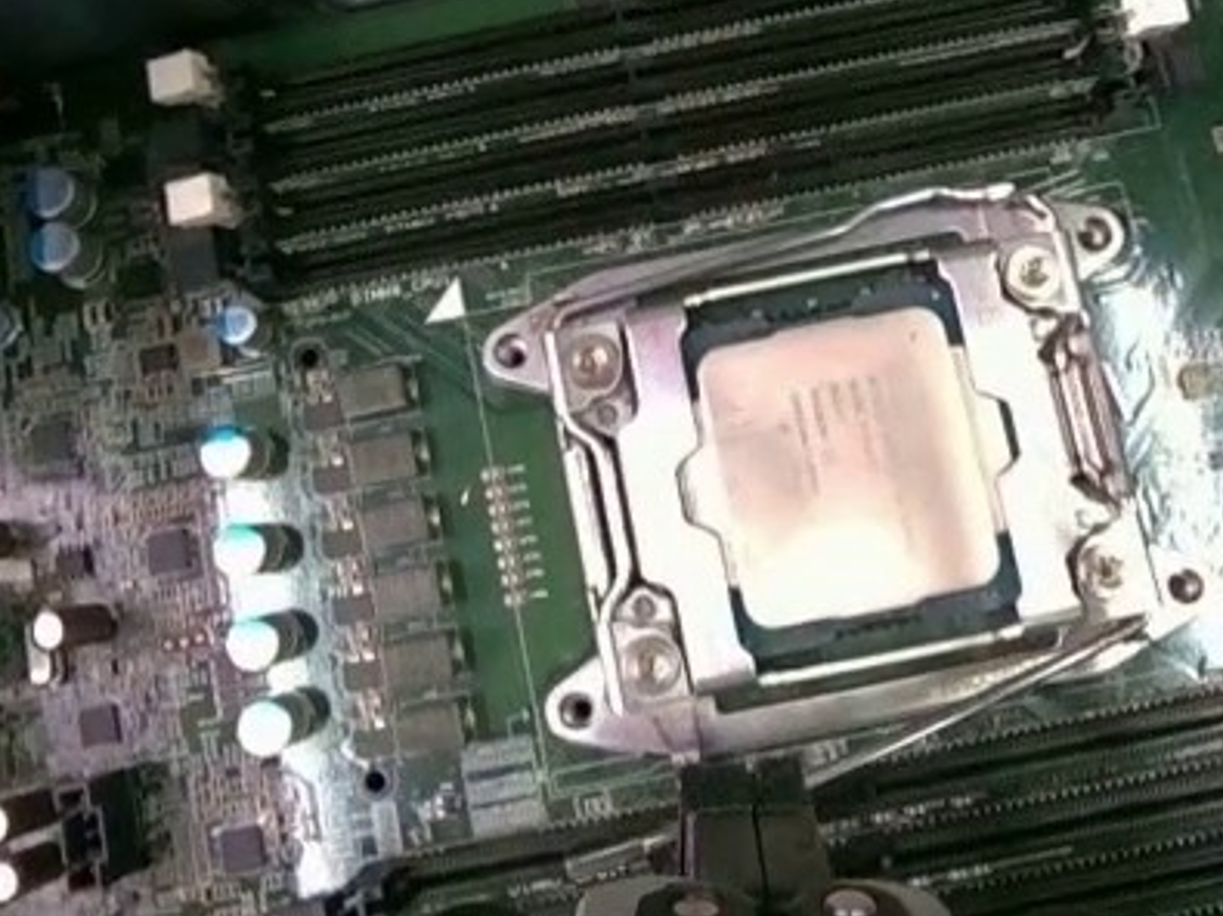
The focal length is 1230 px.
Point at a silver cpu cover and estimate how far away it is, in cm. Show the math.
Pixel: (806, 468)
Edges: (576, 518), (1119, 423)
Apparent size = √((1119 - 576)² + (518 - 423)²) = 551 px
Physical size ≈ 8.3 cm
Distance = focal length · physical size / apparent size = 1230 · 8.3 / 551 = 18.5 cm
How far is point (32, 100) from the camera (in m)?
0.204
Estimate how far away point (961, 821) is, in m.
0.179
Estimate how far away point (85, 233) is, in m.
0.200
